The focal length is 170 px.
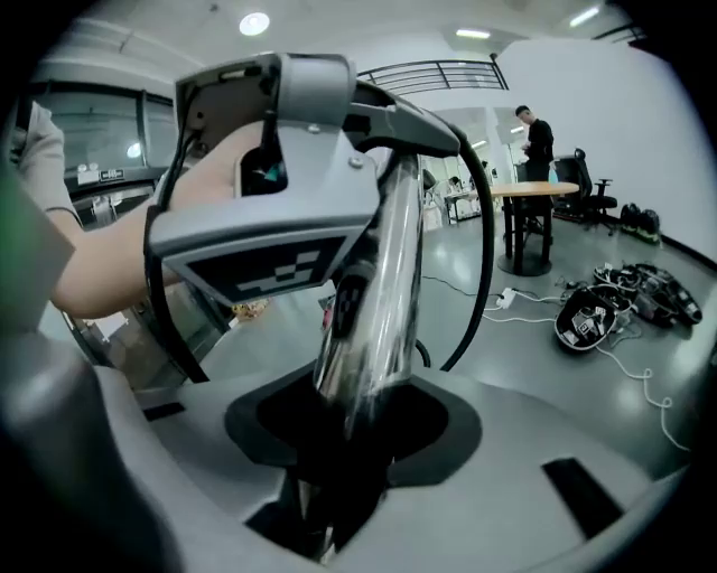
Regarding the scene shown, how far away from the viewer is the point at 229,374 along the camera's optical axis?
4.498 ft

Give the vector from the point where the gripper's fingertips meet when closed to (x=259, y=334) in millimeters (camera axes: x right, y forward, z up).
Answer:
(-1187, 1830, -614)

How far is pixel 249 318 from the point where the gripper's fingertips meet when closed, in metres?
2.91

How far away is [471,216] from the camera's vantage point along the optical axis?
11.070ft

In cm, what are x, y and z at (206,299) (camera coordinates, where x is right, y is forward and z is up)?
(-217.1, 204.1, -26.7)

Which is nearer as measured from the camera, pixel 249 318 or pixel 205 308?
pixel 205 308

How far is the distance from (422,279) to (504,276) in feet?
2.68

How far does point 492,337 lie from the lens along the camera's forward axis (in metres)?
0.86

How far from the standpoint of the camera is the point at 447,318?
1155mm

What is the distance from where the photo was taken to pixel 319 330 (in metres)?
1.61

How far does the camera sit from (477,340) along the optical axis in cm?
89.0

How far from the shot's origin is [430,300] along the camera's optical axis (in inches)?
55.53

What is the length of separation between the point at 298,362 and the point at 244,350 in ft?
2.92

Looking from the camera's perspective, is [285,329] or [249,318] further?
[249,318]

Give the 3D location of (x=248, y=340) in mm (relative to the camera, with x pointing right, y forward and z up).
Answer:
(-1325, 1869, -747)

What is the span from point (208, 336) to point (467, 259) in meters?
3.63

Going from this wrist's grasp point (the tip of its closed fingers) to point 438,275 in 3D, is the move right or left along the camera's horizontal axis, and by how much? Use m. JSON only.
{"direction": "right", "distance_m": 0.917}

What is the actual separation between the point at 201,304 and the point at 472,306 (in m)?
3.23

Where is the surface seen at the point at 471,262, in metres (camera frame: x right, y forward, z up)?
(1.326, 1.701, 0.214)

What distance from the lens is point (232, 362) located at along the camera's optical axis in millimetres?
1545

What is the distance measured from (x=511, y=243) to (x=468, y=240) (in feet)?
2.88

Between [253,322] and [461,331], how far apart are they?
8.438 ft

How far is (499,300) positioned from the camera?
1056mm
